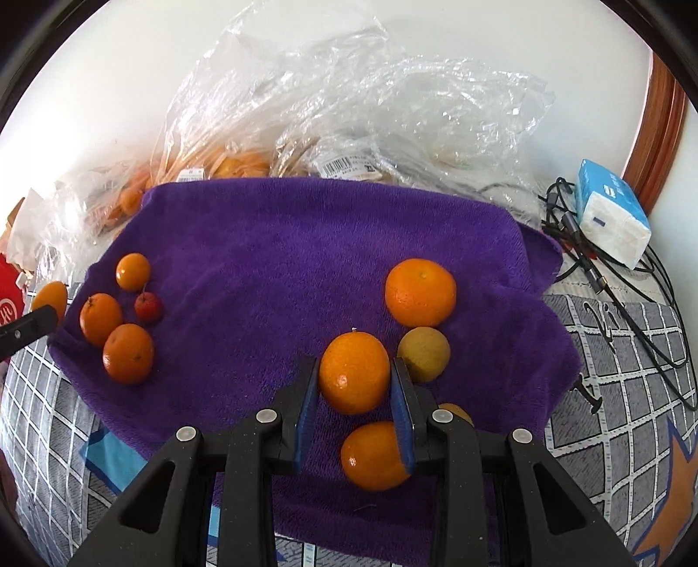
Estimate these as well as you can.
In camera coordinates, the plastic bags has a depth of 0.215 meters.
Of the round orange at [354, 372] and the large orange at [420, 292], the one sitting further away is the large orange.
Between the purple towel and the yellowish fruit, the lens is nearest to the yellowish fruit.
Measured across, the round orange at [354, 372] comes to 0.029 meters.
